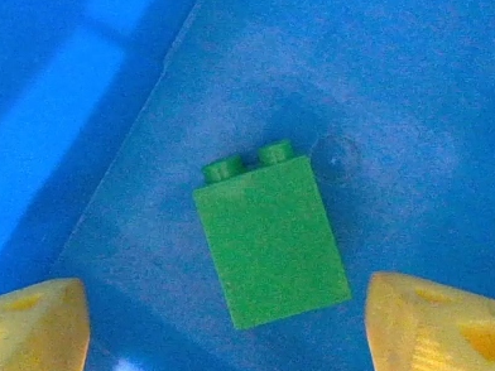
<question>How far from the camera would you say the larger green brick at pixel 264,218 is (m)? No need to be exact.</question>
<answer>Approximately 0.12 meters</answer>
<question>Check whether the larger green brick at pixel 264,218 measures more than 0.045 meters from side to side.</question>
<answer>No</answer>
